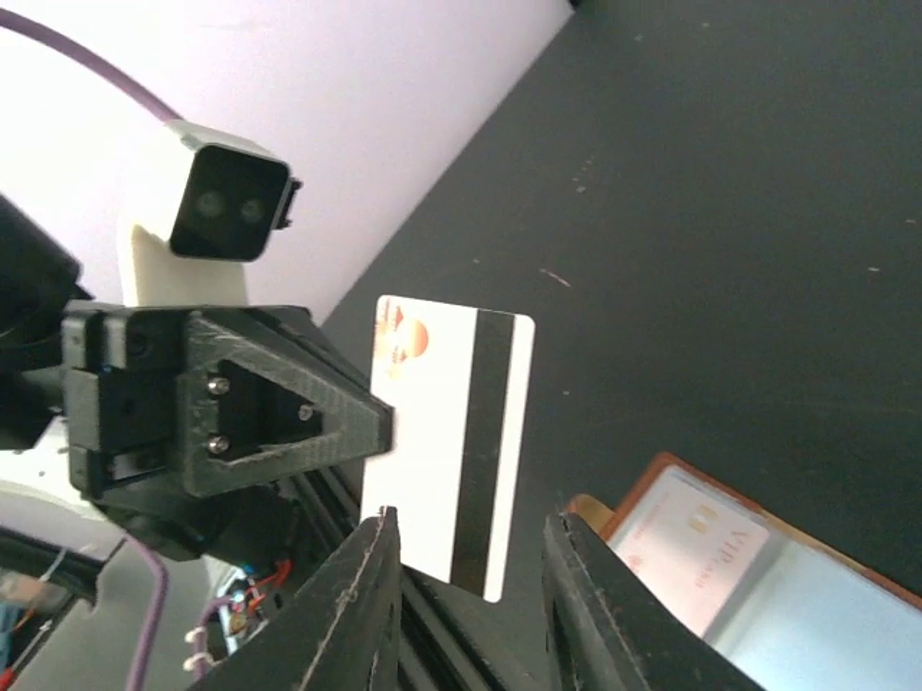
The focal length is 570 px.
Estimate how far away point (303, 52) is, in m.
0.668
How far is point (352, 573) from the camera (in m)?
0.071
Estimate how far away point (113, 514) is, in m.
0.360
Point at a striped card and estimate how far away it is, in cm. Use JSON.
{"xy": [447, 432], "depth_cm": 16.7}
